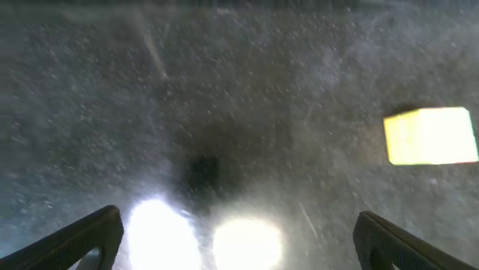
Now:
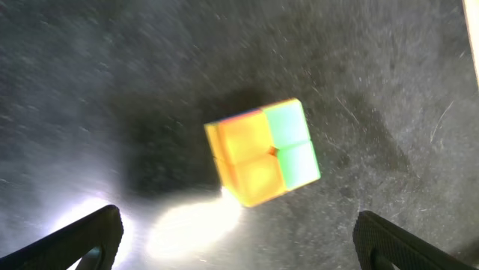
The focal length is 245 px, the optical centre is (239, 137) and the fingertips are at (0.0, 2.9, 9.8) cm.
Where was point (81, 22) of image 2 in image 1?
[329, 49]
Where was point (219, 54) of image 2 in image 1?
[397, 80]
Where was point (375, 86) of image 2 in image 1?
out of view
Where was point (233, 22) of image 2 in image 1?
[407, 63]
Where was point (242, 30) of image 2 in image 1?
[413, 69]
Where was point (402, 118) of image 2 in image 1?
out of view
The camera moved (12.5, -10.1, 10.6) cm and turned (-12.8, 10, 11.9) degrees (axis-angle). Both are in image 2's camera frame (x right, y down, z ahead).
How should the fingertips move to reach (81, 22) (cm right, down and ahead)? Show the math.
In image 1: (329, 49)
Lens distortion: small
With the camera's turn undone = (329, 49) rotated by (12.8, -10, -11.9) degrees = (264, -28)
Disparity in x = 264 − 81 = 183 px
Pixels from centre = 264 − 239 = 25 px
Depth = (focal length × move right − pixels from centre × move ahead) ÷ disparity = (245 × 12.5 − 25 × 10.6) ÷ 183 = (3062.5 − 265) ÷ 183 = 2797.5 ÷ 183 = 15.3 cm
Right of the camera = (x − centre x) × depth ÷ focal length = (81 − 239) × 15.3 ÷ 245 = -9.9 cm
Down from the camera = (y − centre y) × depth ÷ focal length = (22 − 137) × 15.3 ÷ 245 = -7.2 cm
Offset = (right, down, depth) − fingertips = (-9.9, -7.2, 15.3) − (0.0, 2.9, 9.8) = (-9.9, -10.1, 5.5) cm
Is that point where the fingertips would close? no
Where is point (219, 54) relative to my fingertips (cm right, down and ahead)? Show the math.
In image 1: (397, 80)
Lens distortion: small
With the camera's turn undone = (397, 80) rotated by (12.8, -10, -11.9) degrees = (333, -2)
Disparity in x = 333 − 219 = 114 px
Pixels from centre = 333 − 239 = 94 px
Depth = (focal length × move right − pixels from centre × move ahead) ÷ disparity = (245 × 12.5 − 94 × 10.6) ÷ 114 = (3062.5 − 996.4) ÷ 114 = 2066.1 ÷ 114 = 18.1 cm
Right of the camera = (x − centre x) × depth ÷ focal length = (219 − 239) × 18.1 ÷ 245 = -1.5 cm
Down from the camera = (y − centre y) × depth ÷ focal length = (54 − 137) × 18.1 ÷ 245 = -6.1 cm
Offset = (right, down, depth) − fingertips = (-1.5, -6.1, 18.1) − (0.0, 2.9, 9.8) = (-1.5, -9.0, 8.3) cm
Is that point where the fingertips would close? no
